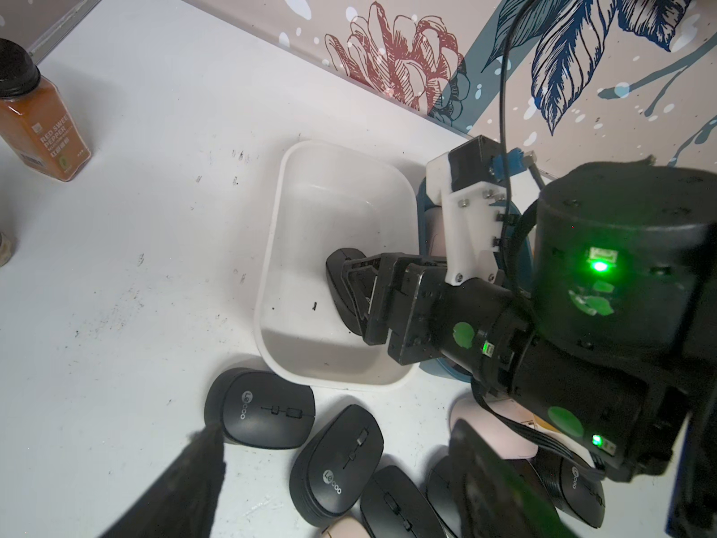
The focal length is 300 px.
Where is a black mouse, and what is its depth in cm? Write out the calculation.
Pixel: (263, 410)
Opposite edges: (206, 397), (313, 420)
Size in pixels = √((313 − 206)² + (420 − 397)²) = 109 px
Physical size ≈ 9.7 cm
Distance = focal length × physical size / size in pixels = 300 × 9.7 / 109 = 26.7 cm
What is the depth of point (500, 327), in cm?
17.2
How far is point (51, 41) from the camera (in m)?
0.358
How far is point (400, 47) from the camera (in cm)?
49.2
